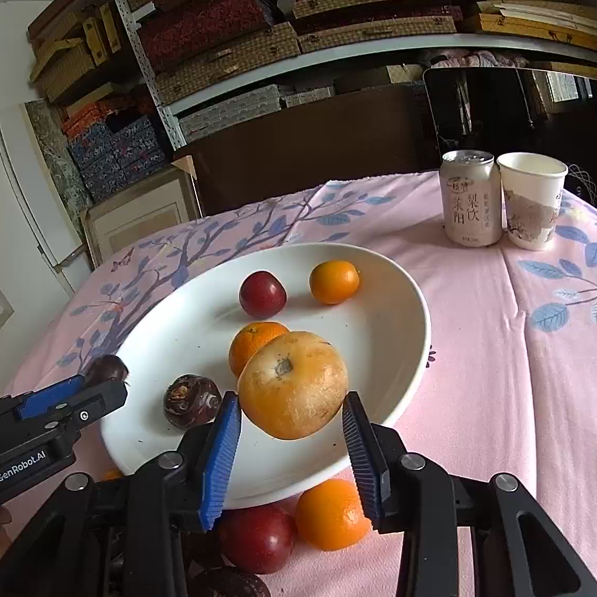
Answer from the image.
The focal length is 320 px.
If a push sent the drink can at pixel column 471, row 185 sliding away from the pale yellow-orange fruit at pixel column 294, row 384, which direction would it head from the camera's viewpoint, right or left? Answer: Right
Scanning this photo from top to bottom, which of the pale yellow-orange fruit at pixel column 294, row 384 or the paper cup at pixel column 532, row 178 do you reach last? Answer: The pale yellow-orange fruit
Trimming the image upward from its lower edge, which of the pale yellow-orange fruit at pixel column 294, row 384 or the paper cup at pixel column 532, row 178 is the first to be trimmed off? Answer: The pale yellow-orange fruit
